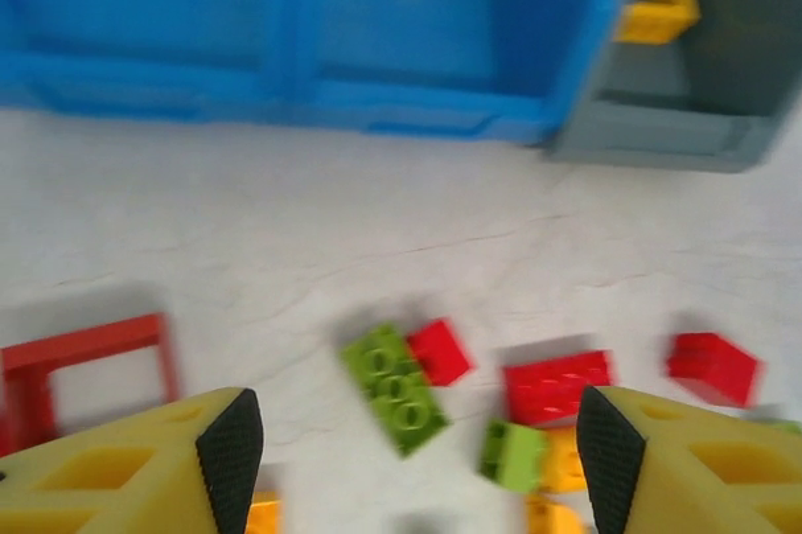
How much should the claw move across and up or down to aim at the blue container near (412, 17)? Answer in a sentence.
Correction is 0.1 centimeters to the left and 4.1 centimeters up.

Does reaching the green brick near (389, 376) mean moving the hand left or right? Tell me briefly.
Left for the green brick near (389, 376).

How far is the green brick near (389, 376) from where the picture was taken? Answer in a sentence.
It's 26.8 centimeters away.

Guess how far the blue container near (412, 17) is from the lens. Tell me briefly.
About 34.5 centimeters from the camera.

